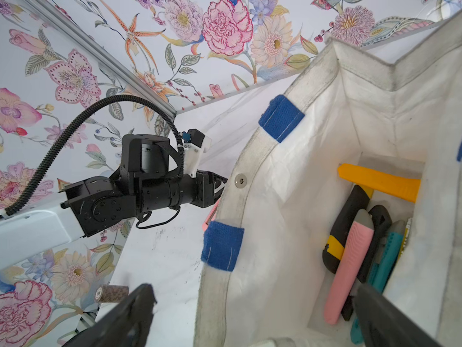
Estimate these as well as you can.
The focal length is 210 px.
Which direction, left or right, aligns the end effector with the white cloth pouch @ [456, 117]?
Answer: right
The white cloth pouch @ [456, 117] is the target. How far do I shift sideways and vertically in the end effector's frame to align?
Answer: 0.152 meters right; 0.056 meters up
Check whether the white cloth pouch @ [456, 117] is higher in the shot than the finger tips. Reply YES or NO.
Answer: YES
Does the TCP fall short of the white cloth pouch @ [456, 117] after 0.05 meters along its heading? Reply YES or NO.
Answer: YES
